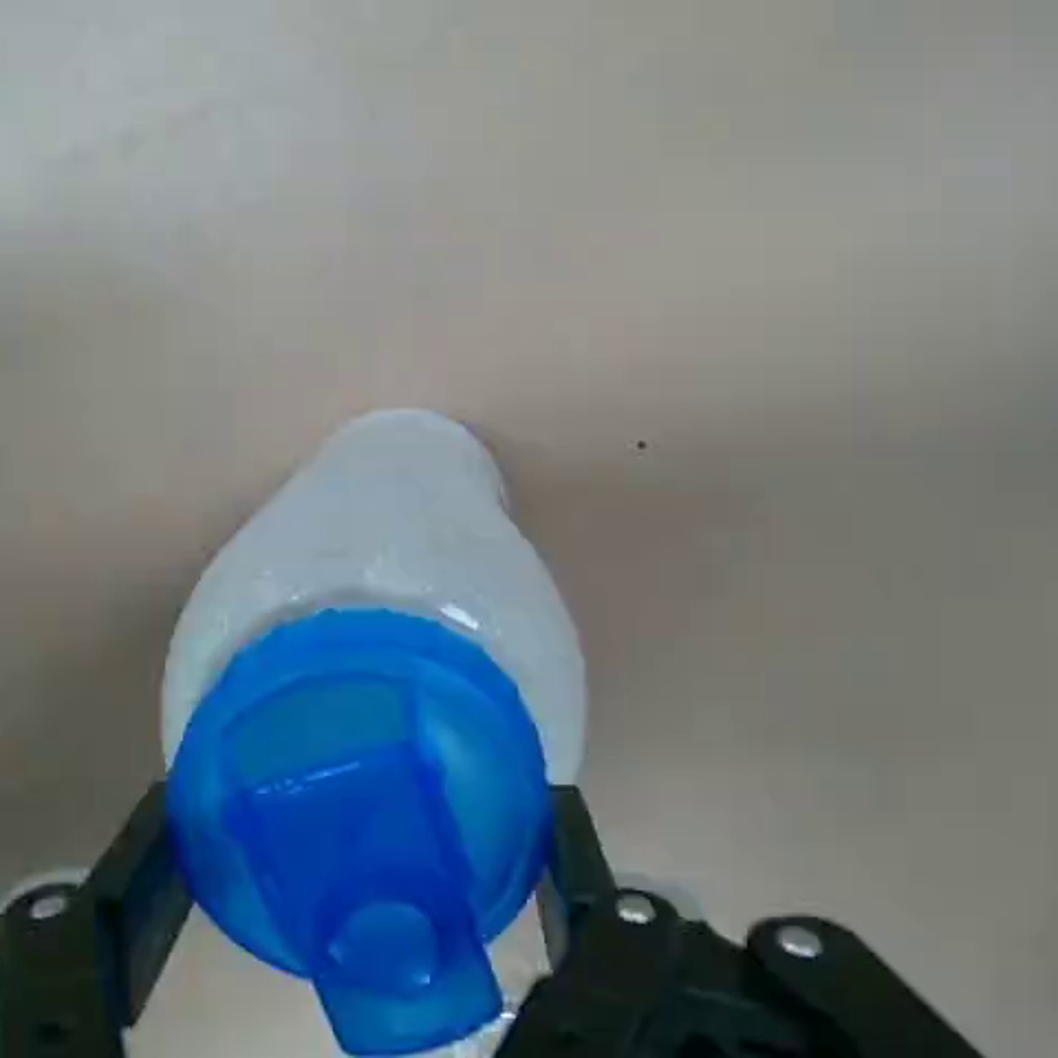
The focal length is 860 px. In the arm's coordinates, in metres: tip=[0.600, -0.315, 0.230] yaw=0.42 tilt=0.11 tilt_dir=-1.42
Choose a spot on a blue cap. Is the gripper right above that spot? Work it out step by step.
Blue cap: at (360, 792)
Going straight down, the gripper lands at: (370, 818)
Gap right in the image: about 0.001 m
Gap up in the image: about 0.020 m
Image right, in the arm's axes = (cos(yaw), sin(yaw)) = (cos(0.42), sin(0.42)) = (0.913, 0.408)
Image up, in the arm's axes = (-sin(yaw), cos(yaw)) = (-0.408, 0.913)
Move = gap right * image right + gap up * image up = 0.001 * (0.913, 0.408) + 0.020 * (-0.408, 0.913) = (-0.007, 0.019) m
New position = tip + move = (0.600, -0.315) + (-0.007, 0.019) = (0.593, -0.296) m
Length of the move = sqrt((-0.007)^2 + 0.019^2) = 0.02025 m
Lined up (within 0.02 m)? 0.02025 >= 0.02, so no
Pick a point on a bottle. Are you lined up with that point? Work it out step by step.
Bottle: at (375, 673)
Going straight down, the gripper lands at: (370, 818)
Gap right in the image: about 0.002 m
Gap up in the image: about 0.035 m
Image right, in the arm's axes = (cos(yaw), sin(yaw)) = (cos(0.42), sin(0.42)) = (0.913, 0.408)
Image up, in the arm's axes = (-sin(yaw), cos(yaw)) = (-0.408, 0.913)
Move = gap right * image right + gap up * image up = 0.002 * (0.913, 0.408) + 0.035 * (-0.408, 0.913) = (-0.012, 0.033) m
New position = tip + move = (0.600, -0.315) + (-0.012, 0.033) = (0.588, -0.282) m
Length of the move = sqrt((-0.012)^2 + 0.033^2) = 0.035 m
Lined up (within 0.02 m)? 0.035 >= 0.02, so no
